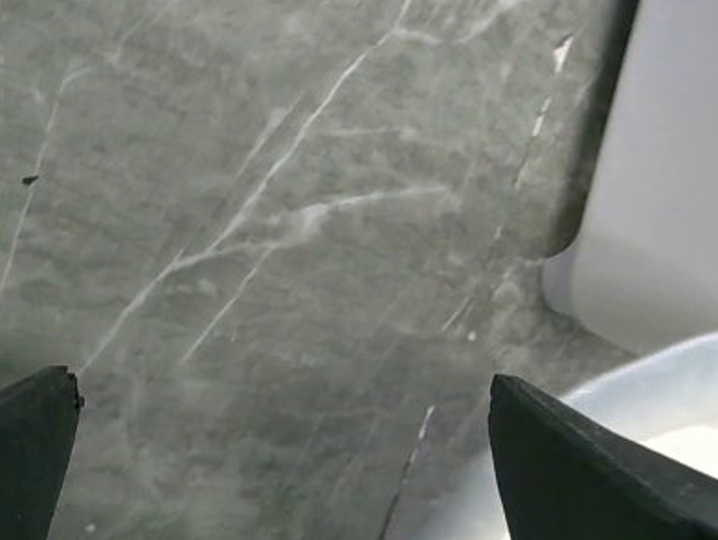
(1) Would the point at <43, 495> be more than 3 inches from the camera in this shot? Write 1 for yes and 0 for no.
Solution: 1
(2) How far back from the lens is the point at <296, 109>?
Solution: 12 inches or so.
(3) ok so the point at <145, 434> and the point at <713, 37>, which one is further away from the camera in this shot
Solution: The farther one is the point at <713, 37>.
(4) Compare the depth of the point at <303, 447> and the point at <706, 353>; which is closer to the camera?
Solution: Should be the point at <706, 353>.
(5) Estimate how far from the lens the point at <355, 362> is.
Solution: The camera is 13 inches from the point at <355, 362>.
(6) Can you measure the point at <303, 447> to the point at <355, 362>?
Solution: Best guess: 2 inches.
